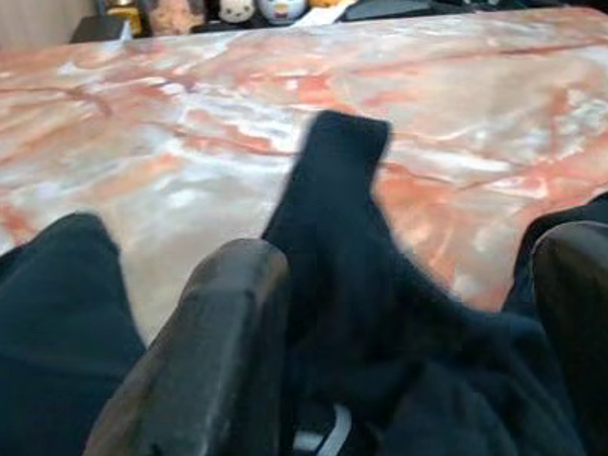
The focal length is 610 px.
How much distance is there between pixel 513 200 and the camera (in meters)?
0.366

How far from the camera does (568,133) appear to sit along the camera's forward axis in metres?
0.445

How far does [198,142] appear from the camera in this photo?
45.8cm

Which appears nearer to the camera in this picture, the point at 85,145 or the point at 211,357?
the point at 211,357

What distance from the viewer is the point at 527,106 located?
489 mm

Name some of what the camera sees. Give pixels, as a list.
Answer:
- collar (340, 218)

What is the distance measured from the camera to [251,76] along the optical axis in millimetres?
580

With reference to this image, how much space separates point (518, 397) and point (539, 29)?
2.010 ft

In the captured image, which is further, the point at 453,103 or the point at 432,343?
the point at 453,103

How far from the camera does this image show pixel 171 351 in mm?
65

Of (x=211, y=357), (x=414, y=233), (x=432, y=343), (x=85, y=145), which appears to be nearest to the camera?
(x=211, y=357)

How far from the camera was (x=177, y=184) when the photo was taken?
1.327 feet

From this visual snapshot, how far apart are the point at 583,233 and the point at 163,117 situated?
453 millimetres

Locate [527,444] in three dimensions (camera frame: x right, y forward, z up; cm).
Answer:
(5.6, 14.7, -5.4)

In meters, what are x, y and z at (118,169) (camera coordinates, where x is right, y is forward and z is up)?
(-0.128, 0.429, 0.040)

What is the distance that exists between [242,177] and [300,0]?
0.934m

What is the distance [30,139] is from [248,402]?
1.552 feet

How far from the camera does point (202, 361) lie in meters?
0.063
